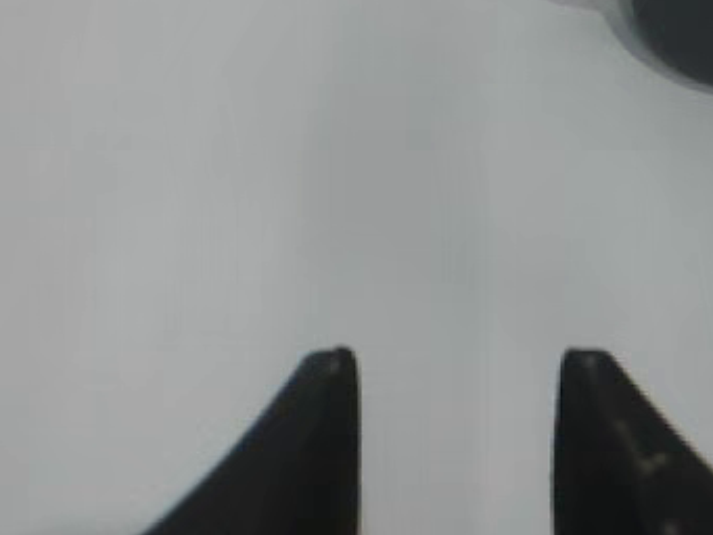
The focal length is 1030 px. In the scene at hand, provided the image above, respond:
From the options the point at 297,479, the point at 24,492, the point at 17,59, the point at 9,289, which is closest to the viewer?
the point at 297,479

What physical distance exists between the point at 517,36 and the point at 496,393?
16.6 cm

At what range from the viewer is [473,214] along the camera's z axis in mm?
362

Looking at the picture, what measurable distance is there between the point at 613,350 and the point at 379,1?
0.19 meters

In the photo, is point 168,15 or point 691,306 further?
point 168,15

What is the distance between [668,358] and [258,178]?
15.7 cm

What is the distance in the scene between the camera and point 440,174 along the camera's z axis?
0.37 meters

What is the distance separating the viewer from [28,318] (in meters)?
0.35

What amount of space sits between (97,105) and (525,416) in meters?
0.21

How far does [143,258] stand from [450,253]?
10.5 centimetres

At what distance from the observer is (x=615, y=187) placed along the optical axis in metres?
0.36

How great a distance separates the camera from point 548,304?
0.34m

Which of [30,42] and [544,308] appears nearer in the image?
[544,308]

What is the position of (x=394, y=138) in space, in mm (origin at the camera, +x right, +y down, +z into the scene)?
(14, -48, 386)

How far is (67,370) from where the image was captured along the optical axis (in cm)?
33.7

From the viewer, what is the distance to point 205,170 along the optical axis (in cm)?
38.3

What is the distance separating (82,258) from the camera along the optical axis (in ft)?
1.19

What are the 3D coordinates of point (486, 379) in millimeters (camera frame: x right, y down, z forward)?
(40, 35, 324)

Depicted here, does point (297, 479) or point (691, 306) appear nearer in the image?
point (297, 479)

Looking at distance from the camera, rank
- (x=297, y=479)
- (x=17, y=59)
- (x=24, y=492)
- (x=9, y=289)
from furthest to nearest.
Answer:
(x=17, y=59) → (x=9, y=289) → (x=24, y=492) → (x=297, y=479)

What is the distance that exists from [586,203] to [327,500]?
27.9 cm

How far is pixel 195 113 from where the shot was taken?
0.40 m

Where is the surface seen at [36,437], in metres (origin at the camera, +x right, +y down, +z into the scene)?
(-0.095, 0.050, 0.324)
